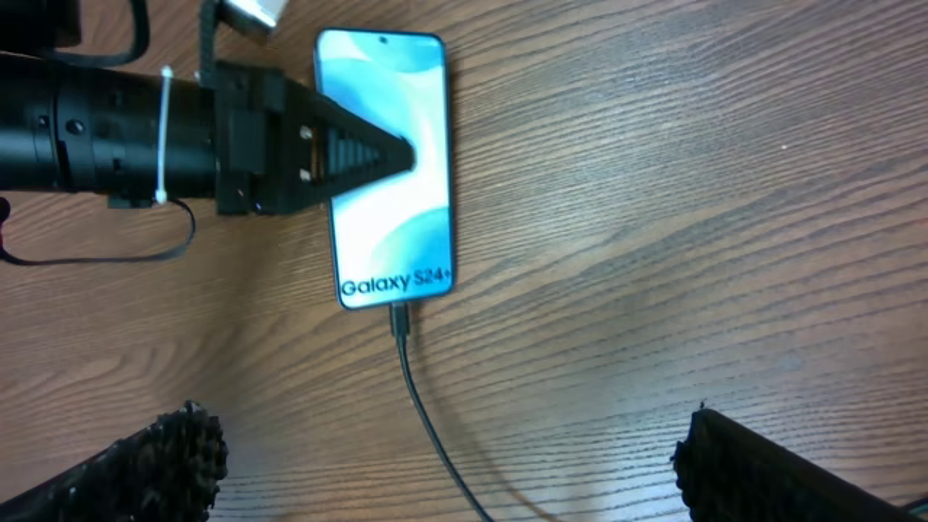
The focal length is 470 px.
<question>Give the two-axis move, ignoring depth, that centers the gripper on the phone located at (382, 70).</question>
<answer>Roughly 4.5cm to the left and 5.8cm up.</answer>
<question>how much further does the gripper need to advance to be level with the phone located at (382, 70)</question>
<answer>21.1cm in the pointing direction.</answer>
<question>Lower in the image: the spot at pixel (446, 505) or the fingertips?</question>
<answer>The spot at pixel (446, 505) is lower in the image.</answer>
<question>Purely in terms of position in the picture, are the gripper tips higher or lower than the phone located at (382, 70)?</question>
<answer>In the picture, the gripper tips appear lower than the phone located at (382, 70).</answer>
